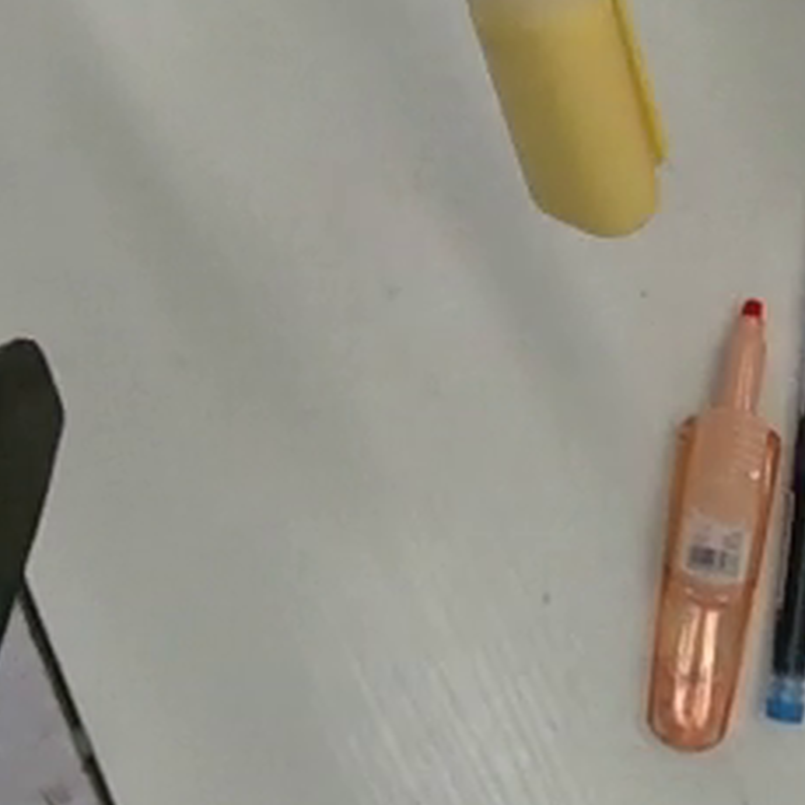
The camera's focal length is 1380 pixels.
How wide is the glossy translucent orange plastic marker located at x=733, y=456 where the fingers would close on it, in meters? 0.025 meters wide.
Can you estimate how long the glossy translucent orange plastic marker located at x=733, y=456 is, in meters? Maybe 0.116 meters.
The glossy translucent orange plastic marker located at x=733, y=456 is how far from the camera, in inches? 14.0 inches.
